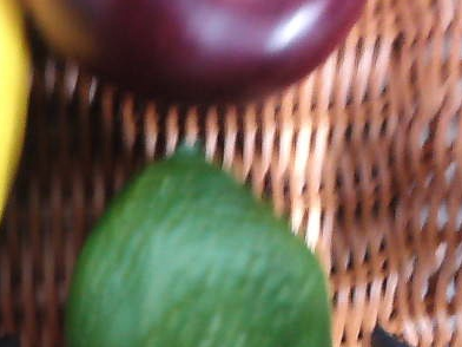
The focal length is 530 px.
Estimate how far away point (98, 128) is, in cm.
14.0
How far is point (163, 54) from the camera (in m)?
0.09
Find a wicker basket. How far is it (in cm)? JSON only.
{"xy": [410, 158], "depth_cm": 14.5}
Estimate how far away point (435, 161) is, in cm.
13.9
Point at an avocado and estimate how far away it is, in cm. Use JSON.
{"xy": [198, 320], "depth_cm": 9.6}
